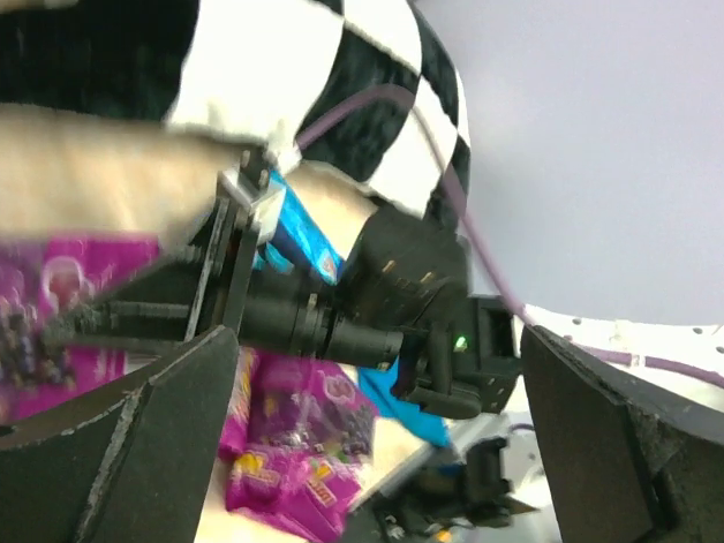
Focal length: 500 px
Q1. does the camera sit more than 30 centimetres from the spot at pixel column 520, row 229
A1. yes

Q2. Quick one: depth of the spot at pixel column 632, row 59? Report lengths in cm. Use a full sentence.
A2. Seen from the camera, the spot at pixel column 632, row 59 lies at a depth of 71.4 centimetres.

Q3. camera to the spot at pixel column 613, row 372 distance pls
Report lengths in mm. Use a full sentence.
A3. In this image, the depth of the spot at pixel column 613, row 372 is roughly 102 millimetres.

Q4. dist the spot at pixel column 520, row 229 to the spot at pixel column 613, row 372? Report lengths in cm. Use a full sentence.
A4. The spot at pixel column 520, row 229 and the spot at pixel column 613, row 372 sit about 77.2 centimetres from each other.

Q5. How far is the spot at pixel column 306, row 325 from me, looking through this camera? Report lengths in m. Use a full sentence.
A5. The spot at pixel column 306, row 325 has a depth from the camera of 0.313 metres.

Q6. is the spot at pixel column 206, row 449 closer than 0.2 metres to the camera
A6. yes

